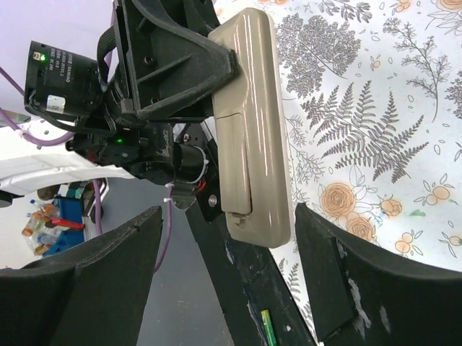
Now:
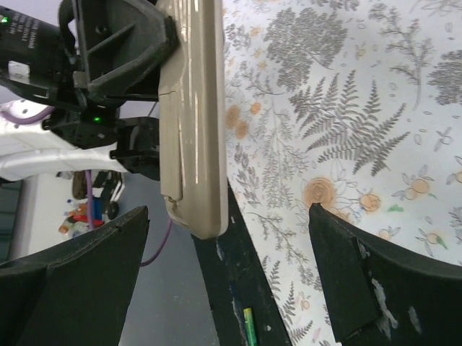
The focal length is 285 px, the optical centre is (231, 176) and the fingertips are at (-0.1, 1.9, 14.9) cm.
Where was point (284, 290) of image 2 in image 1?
[305, 291]
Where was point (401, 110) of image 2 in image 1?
[420, 121]
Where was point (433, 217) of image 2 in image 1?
[455, 221]
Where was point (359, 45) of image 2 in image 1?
[374, 56]
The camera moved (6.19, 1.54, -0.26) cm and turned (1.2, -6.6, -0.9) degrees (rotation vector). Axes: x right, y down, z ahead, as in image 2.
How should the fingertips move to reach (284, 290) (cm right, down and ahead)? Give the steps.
Same point in image 1: (305, 291)
Lens distortion: small
With the camera's turn undone = (305, 291) rotated by (-1.2, 6.6, 0.9) degrees = (340, 304)
Shift in x = 340 - 284 = 56 px
Pixels from centre = 340 - 231 = 109 px
Depth = (focal length × move right - pixels from centre × move ahead) / shift = (285 × 6.19 - 109 × (-0.26)) / 56 = (1764.15 - (-28.34)) / 56 = 1792.49 / 56 = 32.0 cm
Right of the camera ≈ 6.1 cm
Down from the camera ≈ 12.9 cm
Offset = (right, down, depth) - fingertips = (6.1, 12.9, 32.0) - (-0.1, 1.9, 14.9) = (6.2, 11.0, 17.1) cm
Is that point where the fingertips would close? no
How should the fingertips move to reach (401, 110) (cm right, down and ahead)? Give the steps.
Same point in image 1: (420, 121)
Lens distortion: small
With the camera's turn undone = (420, 121) rotated by (-1.2, 6.6, 0.9) degrees = (471, 126)
Shift in x = 471 - 401 = 70 px
Pixels from centre = 471 - 231 = 240 px
Depth = (focal length × move right - pixels from centre × move ahead) / shift = (285 × 6.19 - 240 × (-0.26)) / 70 = (1764.15 - (-62.4)) / 70 = 1826.55 / 70 = 26.1 cm
Right of the camera ≈ 15.9 cm
Down from the camera ≈ -6.1 cm
Offset = (right, down, depth) - fingertips = (15.9, -6.1, 26.1) - (-0.1, 1.9, 14.9) = (16.0, -8.0, 11.2) cm
Is that point where the fingertips would close? no
